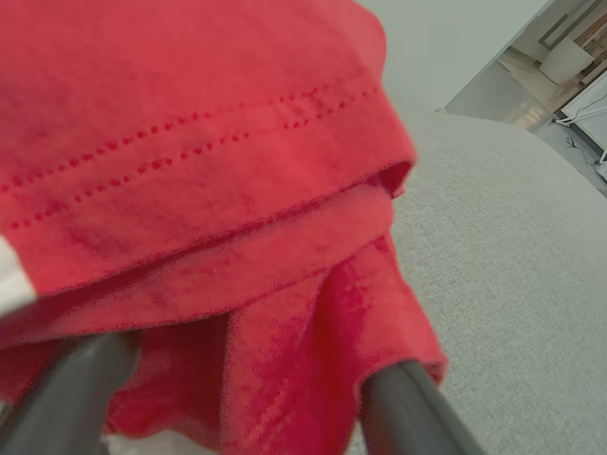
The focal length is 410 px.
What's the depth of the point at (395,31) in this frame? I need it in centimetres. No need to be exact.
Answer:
77 centimetres
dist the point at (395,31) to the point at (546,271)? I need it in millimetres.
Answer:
541 millimetres
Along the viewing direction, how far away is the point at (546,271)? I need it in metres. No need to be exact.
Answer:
0.39 metres
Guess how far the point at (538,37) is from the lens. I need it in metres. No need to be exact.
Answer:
3.92 metres
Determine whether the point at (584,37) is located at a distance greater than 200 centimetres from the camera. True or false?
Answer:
true
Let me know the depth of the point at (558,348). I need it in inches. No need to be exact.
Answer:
12 inches
